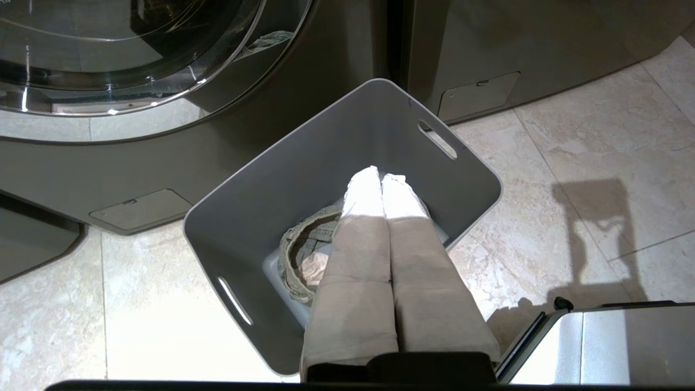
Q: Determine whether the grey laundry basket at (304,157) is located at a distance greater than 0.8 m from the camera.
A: Nope
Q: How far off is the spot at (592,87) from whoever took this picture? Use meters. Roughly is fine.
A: 0.82 m
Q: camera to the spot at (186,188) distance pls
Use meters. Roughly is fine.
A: 0.67 m
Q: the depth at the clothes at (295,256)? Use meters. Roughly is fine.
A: 0.68 m
